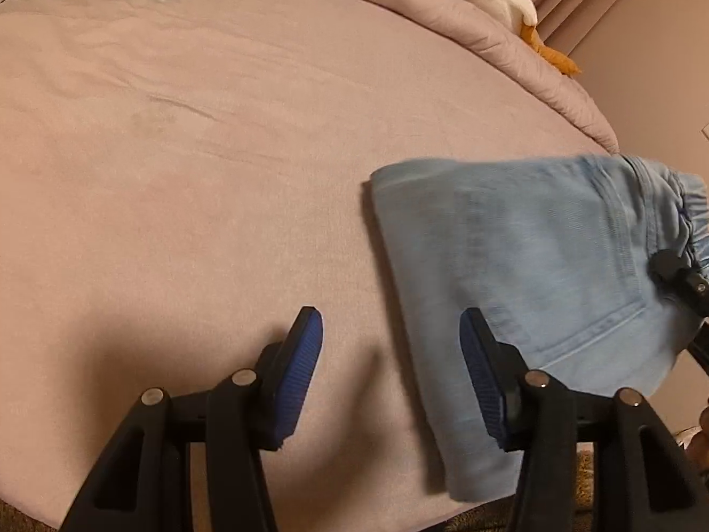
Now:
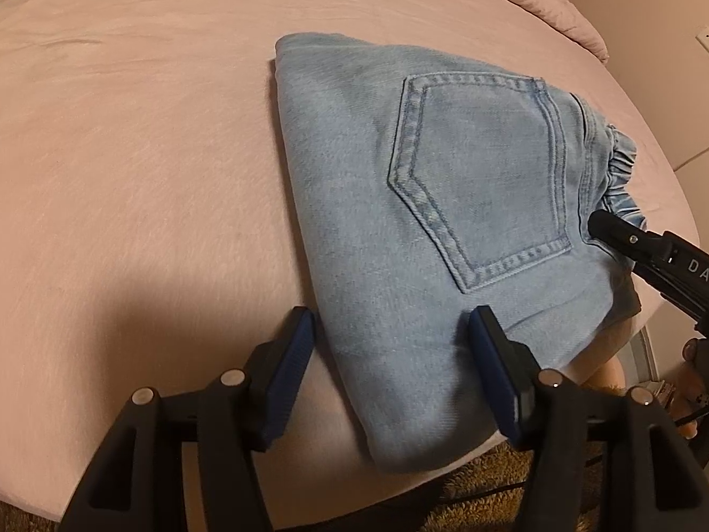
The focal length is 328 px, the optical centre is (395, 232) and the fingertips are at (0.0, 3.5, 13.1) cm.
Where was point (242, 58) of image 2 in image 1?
[351, 176]
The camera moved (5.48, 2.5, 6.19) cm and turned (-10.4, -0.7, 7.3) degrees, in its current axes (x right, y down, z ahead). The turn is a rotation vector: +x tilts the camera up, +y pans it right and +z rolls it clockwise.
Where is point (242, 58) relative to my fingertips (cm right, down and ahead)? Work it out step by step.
Same point in image 1: (351, 176)
Lens distortion: too large to triangulate
Depth ≈ 16.0 cm
Right of the camera ≈ -9.1 cm
Down from the camera ≈ -10.3 cm
From the fingertips = (right, down, depth) − fingertips = (-9.1, -10.3, 16.0) − (0.0, 3.5, 13.1) = (-9.1, -13.8, 2.9) cm
Between the fingers? no
